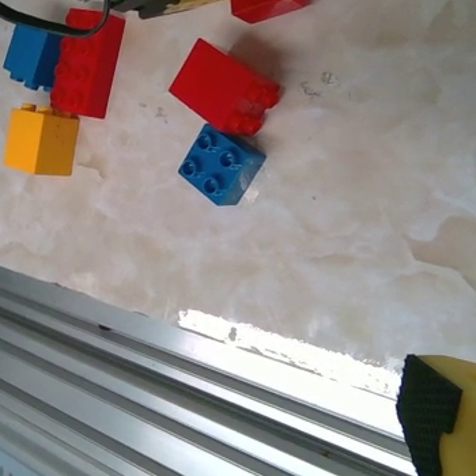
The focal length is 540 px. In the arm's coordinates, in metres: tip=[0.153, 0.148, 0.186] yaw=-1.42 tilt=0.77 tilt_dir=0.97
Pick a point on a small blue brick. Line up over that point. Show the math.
Small blue brick: pixel (222, 166)
Where the gripper would land: (406, 272)
Offset right in the picture ≈ -0.080 m
Offset up in the picture ≈ 0.050 m
Picture right, in the arm's axes = (cos(yaw), sin(yaw)) = (cos(-1.42), sin(-1.42)) = (0.150, -0.989)
Picture up, in the arm's axes = (-sin(yaw), cos(yaw)) = (0.989, 0.150)
Move = offset right × picture right + offset up × picture up = -0.080 × (0.150, -0.989) + 0.050 × (0.989, 0.150) = (0.037, 0.087) m
Target = tip + move = (0.153, 0.148) + (0.037, 0.087) = (0.190, 0.235) m
Length of the move = √(0.037² + 0.087²) = 0.095 m
Lined up before the move (within 0.02 m)? 0.095 ≥ 0.02, so no
